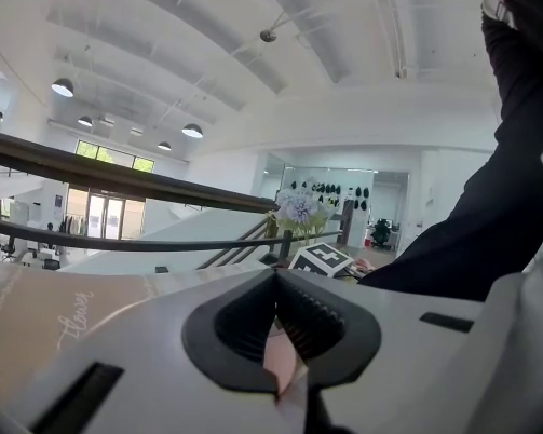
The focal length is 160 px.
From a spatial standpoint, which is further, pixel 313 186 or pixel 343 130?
pixel 313 186

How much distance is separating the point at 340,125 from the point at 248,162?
2404 millimetres

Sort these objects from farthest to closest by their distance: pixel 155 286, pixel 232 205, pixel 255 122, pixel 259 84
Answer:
1. pixel 255 122
2. pixel 259 84
3. pixel 232 205
4. pixel 155 286

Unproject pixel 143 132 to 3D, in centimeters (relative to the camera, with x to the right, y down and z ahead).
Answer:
(-468.9, -289.9, 448.8)

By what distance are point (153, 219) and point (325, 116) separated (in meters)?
7.549

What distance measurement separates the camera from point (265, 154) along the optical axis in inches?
154.94

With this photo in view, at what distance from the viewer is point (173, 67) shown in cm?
236.4

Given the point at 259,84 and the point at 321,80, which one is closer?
the point at 321,80

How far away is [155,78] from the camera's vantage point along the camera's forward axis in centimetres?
268.2

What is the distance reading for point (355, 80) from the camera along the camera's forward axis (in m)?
2.113

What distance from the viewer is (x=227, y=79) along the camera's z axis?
2.872 m

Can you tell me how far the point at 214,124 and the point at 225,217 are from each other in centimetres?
427.2

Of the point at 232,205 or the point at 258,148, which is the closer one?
the point at 232,205

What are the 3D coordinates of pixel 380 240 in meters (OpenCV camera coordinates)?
(4.164, 0.997, 5.632)

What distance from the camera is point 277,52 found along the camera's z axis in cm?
200.7

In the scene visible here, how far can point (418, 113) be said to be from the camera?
5.244 feet

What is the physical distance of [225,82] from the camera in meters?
2.991

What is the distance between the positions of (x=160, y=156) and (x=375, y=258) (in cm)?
720.0

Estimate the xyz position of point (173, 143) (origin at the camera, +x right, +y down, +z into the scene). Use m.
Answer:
(-4.023, -2.893, 5.597)

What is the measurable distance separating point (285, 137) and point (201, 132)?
199.1 cm

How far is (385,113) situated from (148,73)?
5.270 metres

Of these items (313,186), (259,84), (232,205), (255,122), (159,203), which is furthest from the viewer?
(159,203)

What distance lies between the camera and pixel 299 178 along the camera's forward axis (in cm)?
493.1
